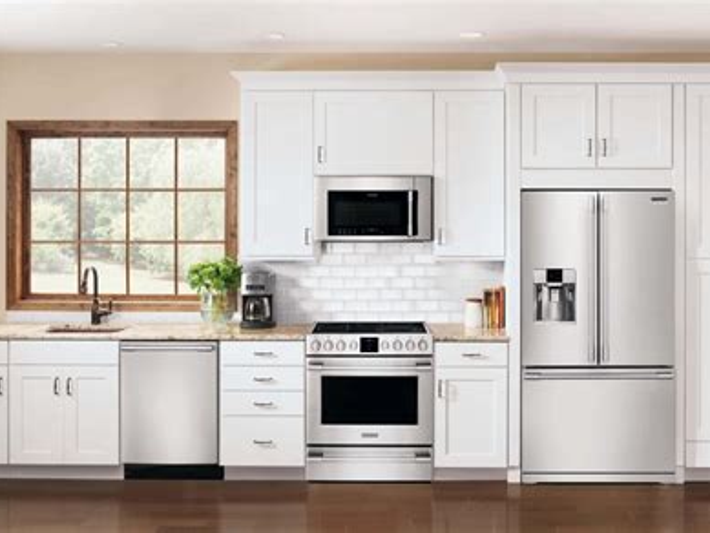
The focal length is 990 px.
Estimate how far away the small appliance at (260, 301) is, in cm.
591.0
